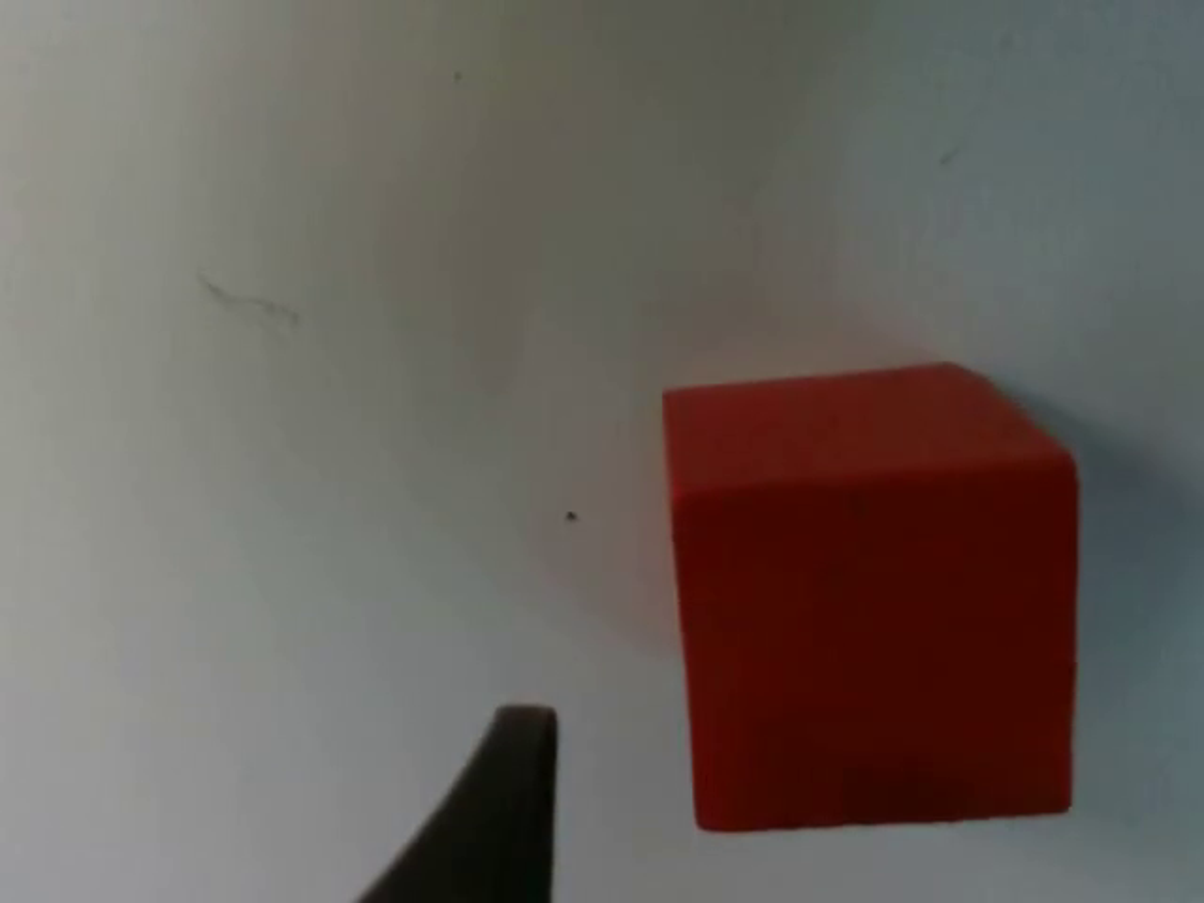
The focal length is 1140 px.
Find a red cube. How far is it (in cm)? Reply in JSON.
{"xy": [870, 593], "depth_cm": 14.2}
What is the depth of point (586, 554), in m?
0.199
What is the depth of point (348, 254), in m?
0.187
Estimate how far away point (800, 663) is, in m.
0.145
